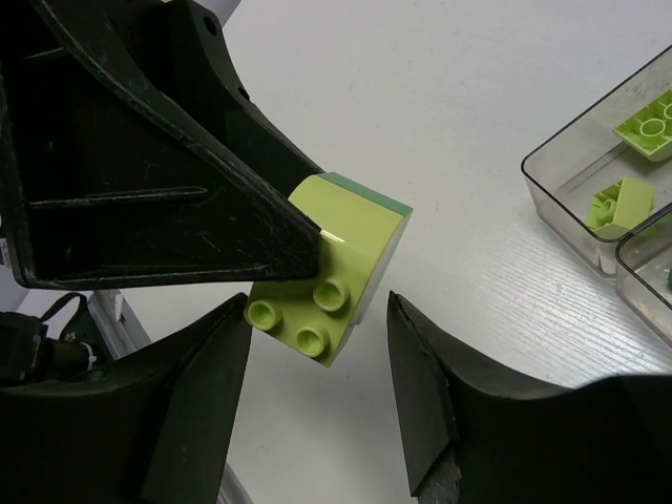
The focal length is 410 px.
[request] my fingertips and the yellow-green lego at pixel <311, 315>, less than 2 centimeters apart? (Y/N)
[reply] N.
